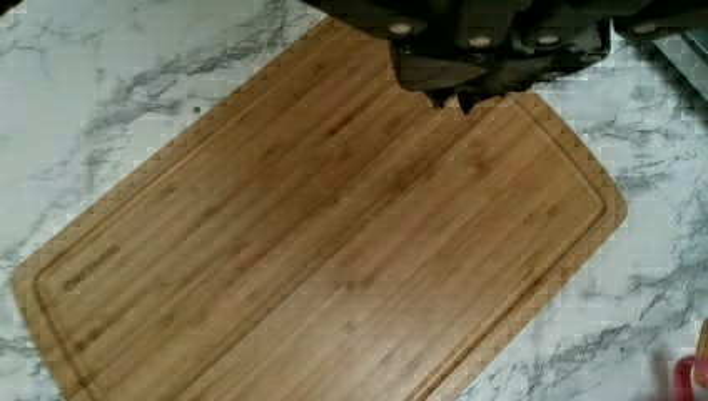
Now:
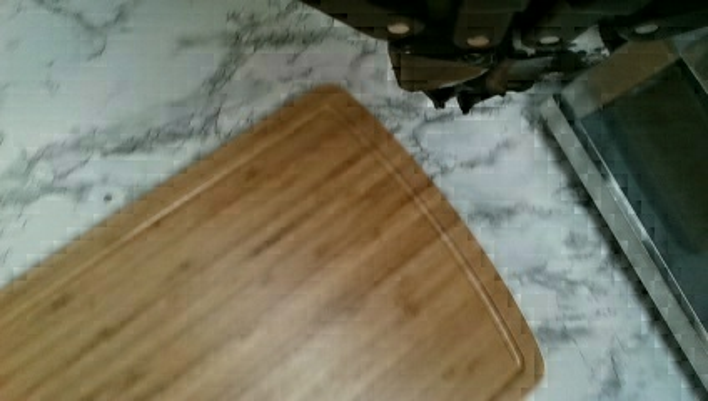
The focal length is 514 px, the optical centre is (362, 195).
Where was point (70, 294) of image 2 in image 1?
[176, 185]
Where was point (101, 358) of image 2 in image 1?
[208, 235]
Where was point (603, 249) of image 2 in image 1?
[673, 98]
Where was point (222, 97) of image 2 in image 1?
[285, 13]
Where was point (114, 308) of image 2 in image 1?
[214, 192]
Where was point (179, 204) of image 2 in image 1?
[258, 101]
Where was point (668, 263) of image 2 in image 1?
out of view
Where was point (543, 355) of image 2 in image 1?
[625, 198]
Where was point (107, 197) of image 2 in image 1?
[196, 109]
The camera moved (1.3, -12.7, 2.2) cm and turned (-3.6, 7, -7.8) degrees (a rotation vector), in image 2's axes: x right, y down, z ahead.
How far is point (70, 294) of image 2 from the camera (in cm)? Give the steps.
Match in image 1: (176, 185)
Lens distortion: small
Corrected for the turn = (176, 185) rotated by (3.6, -7, 7.8) degrees = (106, 120)
Parallax in y = 120 - 294 = -174 px
Pixels from centre = 120 - 195 = -75 px
Depth = (focal length * move down - pixels from centre * move ahead) / parallax = (514 * (-12.7) - (-75) * 2.2) / (-174) = (-6527.8 - (-165)) / (-174) = -6362.8 / (-174) = 36.6 cm
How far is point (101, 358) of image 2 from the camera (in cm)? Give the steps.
Match in image 1: (208, 235)
Lens distortion: small
Corrected for the turn = (208, 235) rotated by (3.6, -7, 7.8) degrees = (135, 177)
Parallax in y = 177 - 358 = -181 px
Pixels from centre = 177 - 195 = -18 px
Depth = (focal length * move down - pixels from centre * move ahead) / parallax = (514 * (-12.7) - (-18) * 2.2) / (-181) = (-6527.8 - (-39.6)) / (-181) = -6488.2 / (-181) = 35.8 cm
